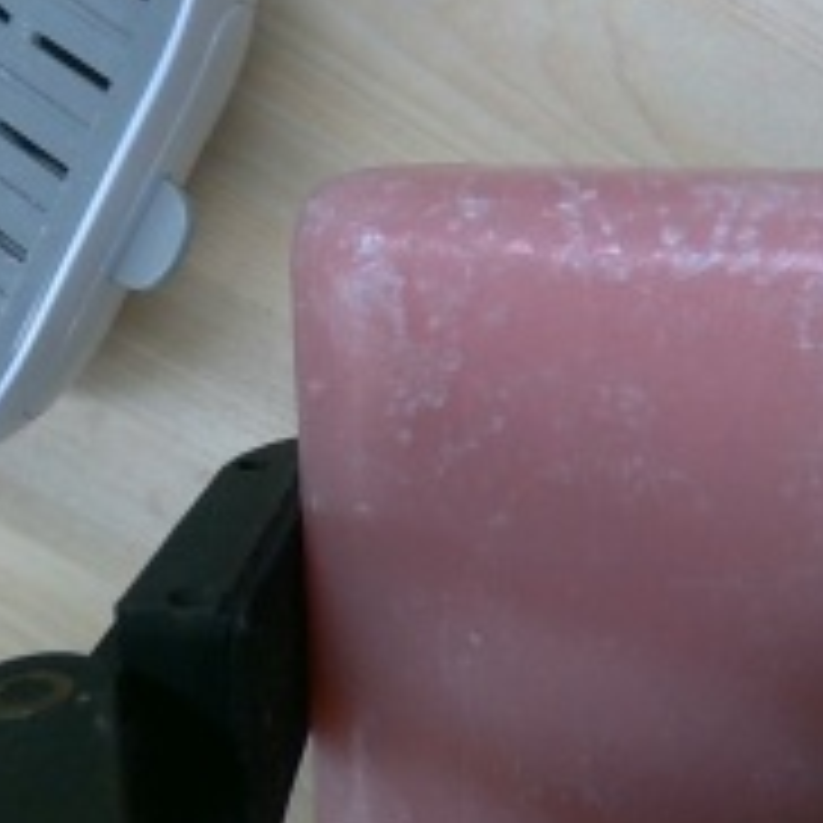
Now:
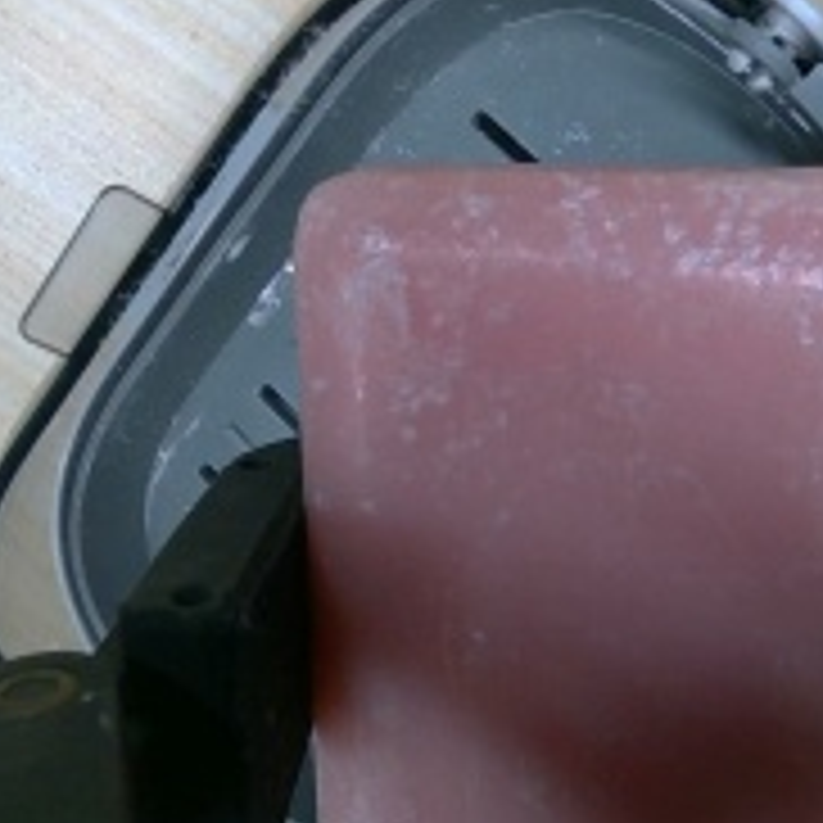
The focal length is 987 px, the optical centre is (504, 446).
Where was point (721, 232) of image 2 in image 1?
moved
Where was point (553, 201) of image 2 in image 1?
moved
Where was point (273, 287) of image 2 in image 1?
out of view
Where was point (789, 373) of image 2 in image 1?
moved
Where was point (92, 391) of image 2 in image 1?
out of view
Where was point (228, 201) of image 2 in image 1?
out of view
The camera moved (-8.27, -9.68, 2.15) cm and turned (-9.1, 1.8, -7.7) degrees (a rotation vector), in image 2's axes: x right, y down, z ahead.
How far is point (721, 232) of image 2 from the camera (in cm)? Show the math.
Same point in image 1: it moved, so can't triangulate
Depth by eye ~ 6.4 cm
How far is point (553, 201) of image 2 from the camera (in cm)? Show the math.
Same point in image 1: it moved, so can't triangulate
Depth by eye ~ 6.6 cm
